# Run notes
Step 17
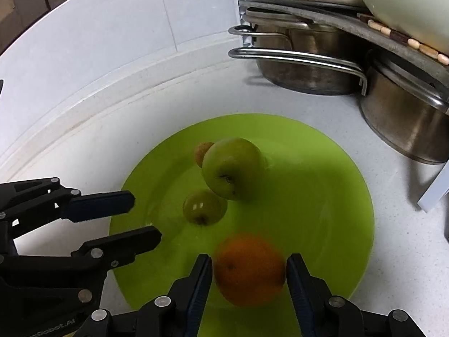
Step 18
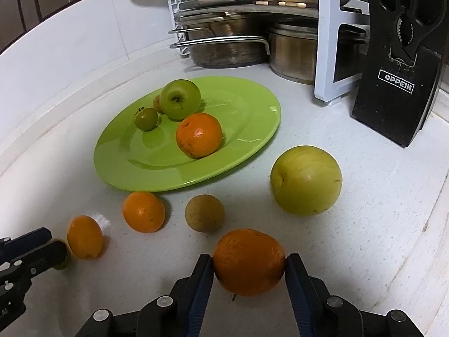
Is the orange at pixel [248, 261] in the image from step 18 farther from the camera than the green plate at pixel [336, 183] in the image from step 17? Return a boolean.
False

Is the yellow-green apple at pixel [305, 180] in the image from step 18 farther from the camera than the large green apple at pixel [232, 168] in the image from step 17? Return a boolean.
False

